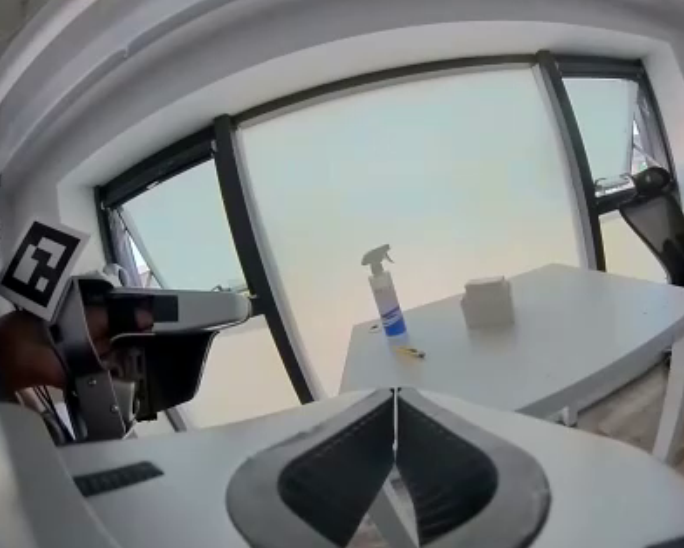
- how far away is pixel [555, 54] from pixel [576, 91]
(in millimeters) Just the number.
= 276
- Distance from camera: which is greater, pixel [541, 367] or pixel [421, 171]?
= pixel [421, 171]
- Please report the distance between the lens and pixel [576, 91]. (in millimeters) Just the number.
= 957
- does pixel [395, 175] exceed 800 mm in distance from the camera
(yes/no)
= yes
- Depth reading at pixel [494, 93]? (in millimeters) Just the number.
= 1016
